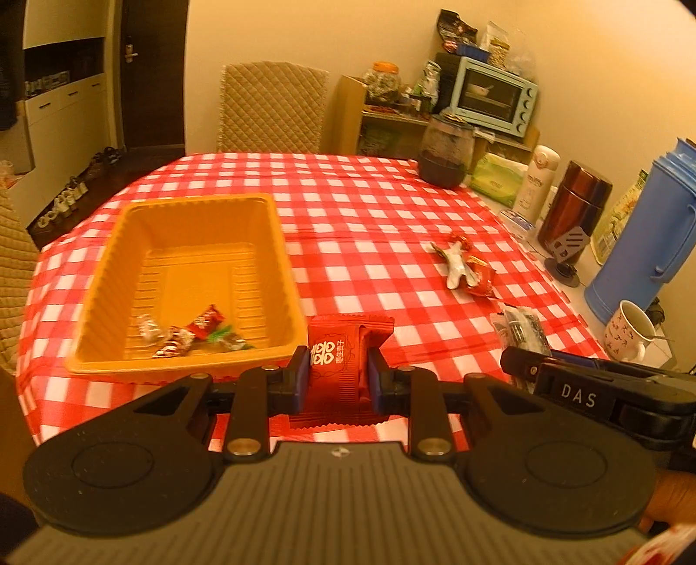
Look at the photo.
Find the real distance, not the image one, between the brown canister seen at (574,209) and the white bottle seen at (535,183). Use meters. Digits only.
0.12

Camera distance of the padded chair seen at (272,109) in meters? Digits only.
1.17

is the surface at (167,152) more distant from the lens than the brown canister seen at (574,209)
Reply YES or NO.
YES.

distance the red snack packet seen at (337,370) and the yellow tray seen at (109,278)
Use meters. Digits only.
0.29

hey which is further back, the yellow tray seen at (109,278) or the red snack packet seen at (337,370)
yellow tray

